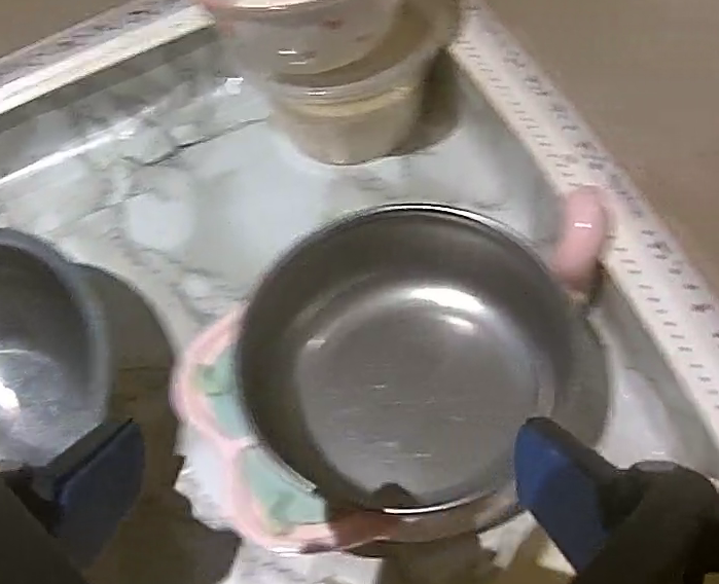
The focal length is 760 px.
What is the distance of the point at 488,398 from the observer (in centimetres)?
28.5

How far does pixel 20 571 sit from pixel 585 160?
282mm

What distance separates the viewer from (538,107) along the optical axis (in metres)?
0.33

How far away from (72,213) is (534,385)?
275 millimetres

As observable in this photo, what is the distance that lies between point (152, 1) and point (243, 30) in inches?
4.67

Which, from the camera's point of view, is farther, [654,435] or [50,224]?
[50,224]

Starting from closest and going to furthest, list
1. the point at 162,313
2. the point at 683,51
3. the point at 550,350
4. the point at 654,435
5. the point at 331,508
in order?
the point at 683,51
the point at 331,508
the point at 550,350
the point at 654,435
the point at 162,313

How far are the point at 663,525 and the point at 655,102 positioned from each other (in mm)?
197

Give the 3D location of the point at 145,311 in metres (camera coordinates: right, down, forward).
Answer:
(-0.106, 0.010, 0.368)

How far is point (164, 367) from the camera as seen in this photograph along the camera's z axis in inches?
13.75

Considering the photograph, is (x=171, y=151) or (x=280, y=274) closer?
(x=280, y=274)

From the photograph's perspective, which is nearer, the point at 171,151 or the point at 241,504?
the point at 241,504

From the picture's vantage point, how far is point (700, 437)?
0.26m

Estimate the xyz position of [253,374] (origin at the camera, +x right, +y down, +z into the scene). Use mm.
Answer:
(-38, 30, 274)

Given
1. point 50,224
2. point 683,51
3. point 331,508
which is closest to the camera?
point 683,51

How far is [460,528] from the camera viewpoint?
0.25 metres

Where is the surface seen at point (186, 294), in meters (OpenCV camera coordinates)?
(-0.085, 0.002, 0.371)

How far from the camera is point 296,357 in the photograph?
0.30 meters

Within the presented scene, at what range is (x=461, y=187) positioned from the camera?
15.05 inches

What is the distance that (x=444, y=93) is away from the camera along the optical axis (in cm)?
39.4

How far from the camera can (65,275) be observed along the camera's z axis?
31.9cm

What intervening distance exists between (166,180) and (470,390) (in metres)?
0.22

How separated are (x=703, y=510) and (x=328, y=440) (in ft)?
0.71
